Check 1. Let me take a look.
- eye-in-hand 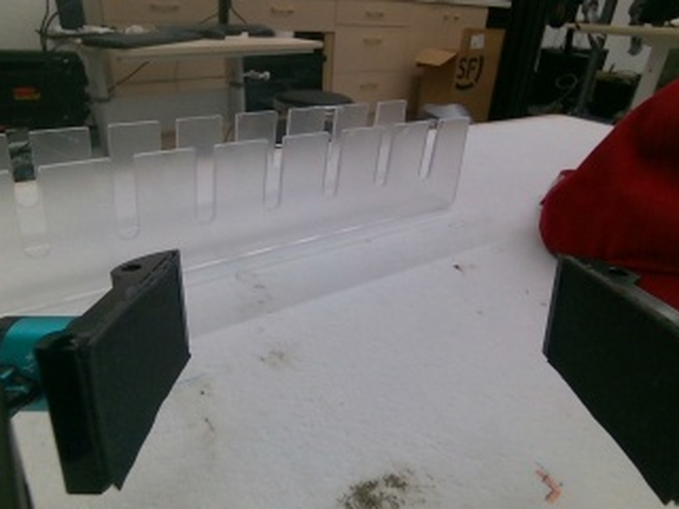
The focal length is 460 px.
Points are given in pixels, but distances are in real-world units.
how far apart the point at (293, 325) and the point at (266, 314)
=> They're about 0.015 m apart.
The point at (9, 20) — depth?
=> It's about 2.360 m away.
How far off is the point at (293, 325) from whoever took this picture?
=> Approximately 0.214 m.
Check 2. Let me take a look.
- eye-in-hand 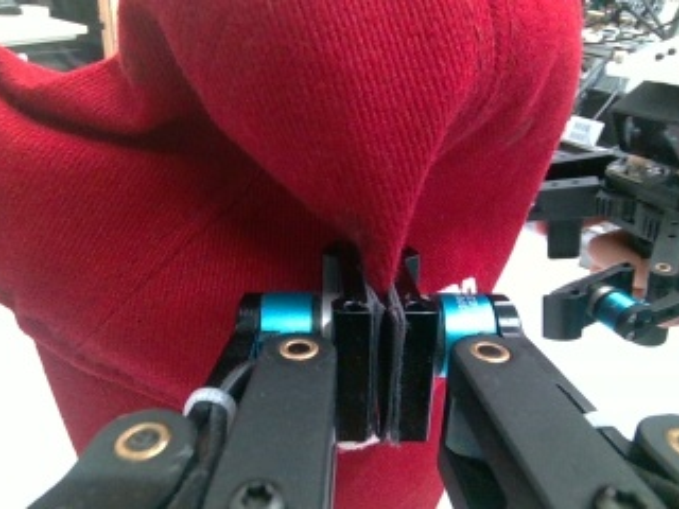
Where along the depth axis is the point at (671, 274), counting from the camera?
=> The point at (671, 274) sits about 0.206 m away.
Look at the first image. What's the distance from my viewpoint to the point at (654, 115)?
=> Its depth is about 0.260 m.
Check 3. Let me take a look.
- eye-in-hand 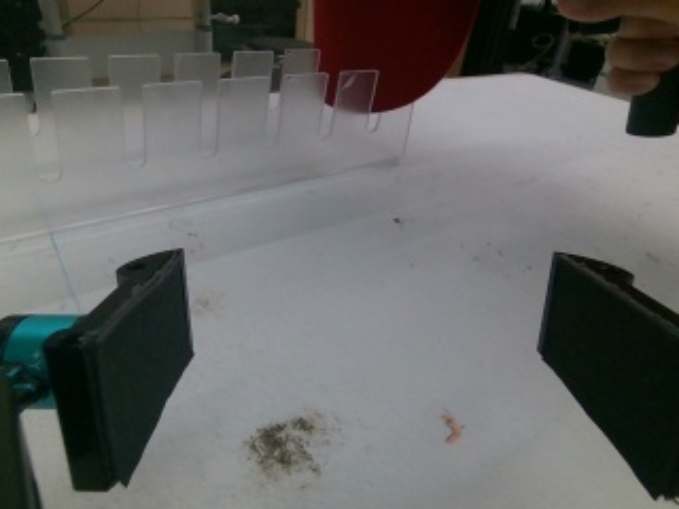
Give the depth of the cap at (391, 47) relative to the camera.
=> The camera is 0.289 m from the cap at (391, 47).
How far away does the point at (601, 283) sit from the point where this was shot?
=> Roughly 0.085 m.
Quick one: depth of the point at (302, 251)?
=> Estimated at 0.234 m.
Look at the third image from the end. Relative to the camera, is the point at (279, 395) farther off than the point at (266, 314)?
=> No
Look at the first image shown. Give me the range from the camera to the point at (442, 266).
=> Roughly 0.272 m from the viewpoint.
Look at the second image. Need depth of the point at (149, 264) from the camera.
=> Estimated at 0.120 m.
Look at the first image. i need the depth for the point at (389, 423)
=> Its depth is about 0.168 m.
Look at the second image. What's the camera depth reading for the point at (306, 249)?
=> Roughly 0.108 m from the viewpoint.
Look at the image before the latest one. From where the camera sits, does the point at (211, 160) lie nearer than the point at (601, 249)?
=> Yes
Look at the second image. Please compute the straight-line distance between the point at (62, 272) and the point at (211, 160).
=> That's roughly 0.042 m.
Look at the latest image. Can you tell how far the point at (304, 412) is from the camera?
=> 0.155 m.
